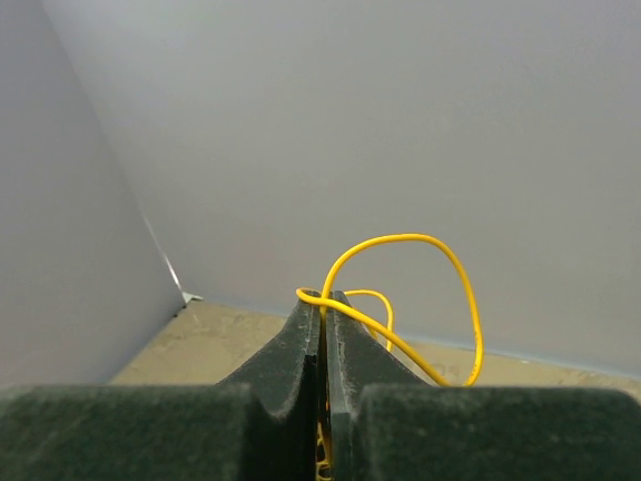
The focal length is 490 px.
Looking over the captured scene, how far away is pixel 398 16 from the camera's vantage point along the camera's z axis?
1.756 feet

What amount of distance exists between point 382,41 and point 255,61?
0.618 feet

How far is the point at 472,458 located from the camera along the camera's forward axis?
31 millimetres

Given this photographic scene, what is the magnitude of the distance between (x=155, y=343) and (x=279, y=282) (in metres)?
0.296

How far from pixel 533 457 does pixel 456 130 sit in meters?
0.587

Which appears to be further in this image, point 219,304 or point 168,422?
point 219,304

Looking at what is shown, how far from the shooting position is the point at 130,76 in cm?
79.2

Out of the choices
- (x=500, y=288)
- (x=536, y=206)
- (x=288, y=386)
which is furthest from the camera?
(x=500, y=288)

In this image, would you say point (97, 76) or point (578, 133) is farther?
point (97, 76)

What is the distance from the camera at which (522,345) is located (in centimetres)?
72.0

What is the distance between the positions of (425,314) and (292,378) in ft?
2.394

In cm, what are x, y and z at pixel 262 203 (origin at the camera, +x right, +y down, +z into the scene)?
(-9.8, -6.2, 81.6)

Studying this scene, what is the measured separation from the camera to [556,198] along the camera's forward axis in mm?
569

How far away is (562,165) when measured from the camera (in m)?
0.544

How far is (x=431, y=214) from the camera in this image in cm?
66.7

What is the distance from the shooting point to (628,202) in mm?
532

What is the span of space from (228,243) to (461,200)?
18.31 inches

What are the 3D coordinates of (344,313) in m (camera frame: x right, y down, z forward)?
(0.006, 0.018, 0.120)

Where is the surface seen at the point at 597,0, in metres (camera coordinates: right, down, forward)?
(0.256, -0.222, 0.443)

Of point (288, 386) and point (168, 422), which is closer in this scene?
point (168, 422)

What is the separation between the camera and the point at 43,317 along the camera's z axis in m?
0.843

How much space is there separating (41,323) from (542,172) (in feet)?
2.715

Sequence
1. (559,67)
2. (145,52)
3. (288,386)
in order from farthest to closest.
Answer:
(145,52)
(559,67)
(288,386)
